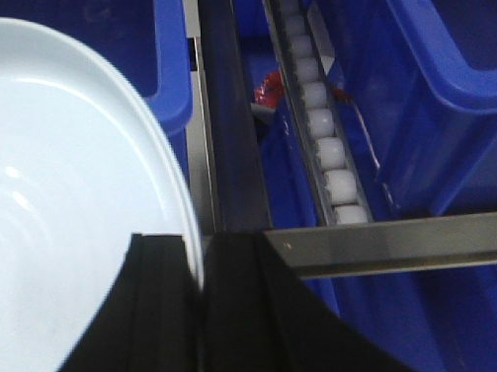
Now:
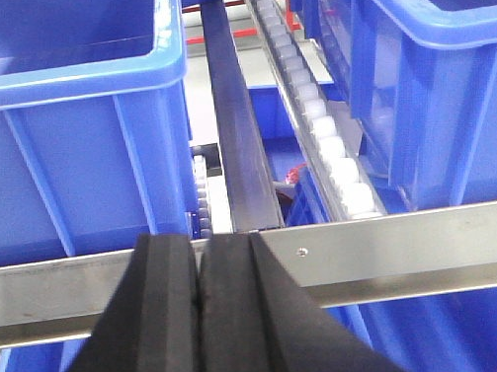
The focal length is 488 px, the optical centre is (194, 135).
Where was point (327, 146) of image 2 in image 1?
[316, 119]
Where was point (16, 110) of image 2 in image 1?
out of view
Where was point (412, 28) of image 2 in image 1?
[434, 81]
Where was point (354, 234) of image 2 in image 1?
[336, 233]
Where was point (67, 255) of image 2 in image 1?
hidden
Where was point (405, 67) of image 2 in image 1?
[415, 94]
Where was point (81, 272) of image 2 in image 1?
hidden
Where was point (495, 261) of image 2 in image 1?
[458, 250]
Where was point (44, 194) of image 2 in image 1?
hidden
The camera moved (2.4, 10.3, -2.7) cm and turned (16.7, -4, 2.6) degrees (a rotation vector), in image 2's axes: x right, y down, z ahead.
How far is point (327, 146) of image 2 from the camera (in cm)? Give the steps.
In image 1: (316, 119)
Lens distortion: small
Without the rotation = (316, 119) rotated by (-16.7, 4, -2.6) degrees = (360, 259)
Parallax in y = 259 - 146 = 113 px
Pixels from centre = 259 - 135 = 124 px
Depth = (focal length * move down - pixels from centre * move ahead) / parallax = (488 * 10.3 - 124 * (-2.7)) / 113 = (5026.4 - (-334.8)) / 113 = 5361.2 / 113 = 47.4 cm
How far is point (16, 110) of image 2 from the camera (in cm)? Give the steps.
In image 1: out of view, so can't triangulate
Depth ~ 30.8 cm
